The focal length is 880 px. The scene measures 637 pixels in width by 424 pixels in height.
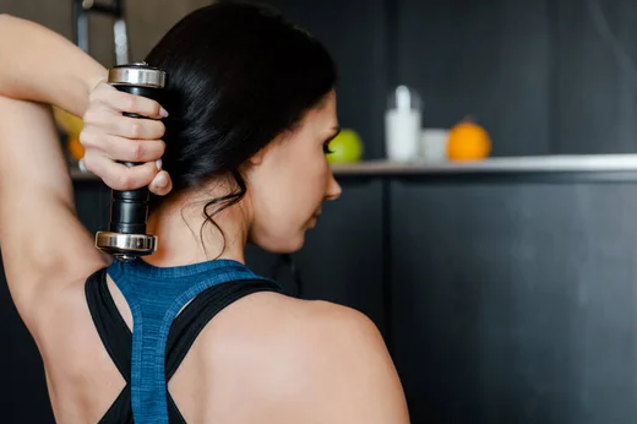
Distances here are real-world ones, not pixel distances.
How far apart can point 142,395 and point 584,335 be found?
108 centimetres

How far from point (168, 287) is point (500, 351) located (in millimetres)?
1049

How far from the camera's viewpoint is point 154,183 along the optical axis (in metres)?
0.74

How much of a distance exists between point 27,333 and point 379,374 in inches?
53.6

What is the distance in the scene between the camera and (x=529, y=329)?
1.69m

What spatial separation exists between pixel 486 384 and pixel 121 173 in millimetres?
1164

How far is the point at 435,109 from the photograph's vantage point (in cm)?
380

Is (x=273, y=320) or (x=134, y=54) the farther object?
(x=134, y=54)

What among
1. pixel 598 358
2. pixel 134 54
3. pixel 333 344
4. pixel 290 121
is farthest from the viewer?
pixel 134 54

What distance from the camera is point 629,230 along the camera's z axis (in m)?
1.62

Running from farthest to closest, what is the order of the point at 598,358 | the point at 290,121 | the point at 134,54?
the point at 134,54
the point at 598,358
the point at 290,121

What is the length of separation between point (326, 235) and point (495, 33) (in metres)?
2.13

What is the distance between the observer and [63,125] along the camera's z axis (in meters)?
2.30

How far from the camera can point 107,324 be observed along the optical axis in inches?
32.4

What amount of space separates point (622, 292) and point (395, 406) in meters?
1.01

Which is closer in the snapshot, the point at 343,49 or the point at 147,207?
the point at 147,207

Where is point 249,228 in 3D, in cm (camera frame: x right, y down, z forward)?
(-7, 2, 92)

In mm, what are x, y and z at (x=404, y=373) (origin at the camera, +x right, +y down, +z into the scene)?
(174, 325, 1783)

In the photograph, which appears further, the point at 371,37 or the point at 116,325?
the point at 371,37

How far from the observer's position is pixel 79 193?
194cm

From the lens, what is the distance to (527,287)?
169 centimetres

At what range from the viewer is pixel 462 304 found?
5.70ft

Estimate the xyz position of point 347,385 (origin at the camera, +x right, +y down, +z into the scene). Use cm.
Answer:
(2, 14, 73)
